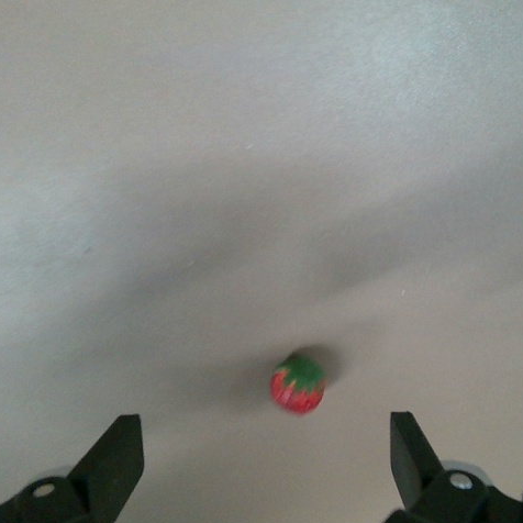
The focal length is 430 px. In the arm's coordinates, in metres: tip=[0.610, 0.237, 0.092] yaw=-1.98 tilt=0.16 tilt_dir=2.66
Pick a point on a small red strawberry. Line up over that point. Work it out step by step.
Small red strawberry: pixel (298, 376)
Going straight down, the gripper lands at: (277, 322)
Gap right in the picture ≈ 0.012 m
Gap up in the picture ≈ -0.026 m
Picture right, in the arm's axes = (cos(yaw), sin(yaw)) = (cos(-1.98), sin(-1.98)) = (-0.398, -0.917)
Picture up, in the arm's axes = (-sin(yaw), cos(yaw)) = (0.917, -0.398)
Move = gap right × picture right + gap up × picture up = 0.012 × (-0.398, -0.917) + (-0.026) × (0.917, -0.398) = (-0.029, -0.001) m
Target = tip + move = (0.610, 0.237) + (-0.029, -0.001) = (0.581, 0.236) m
Length of the move = √((-0.029)² + (-0.001)²) = 0.029 m
Lined up to begin with (within 0.02 m)? 0.029 ≥ 0.02, so no
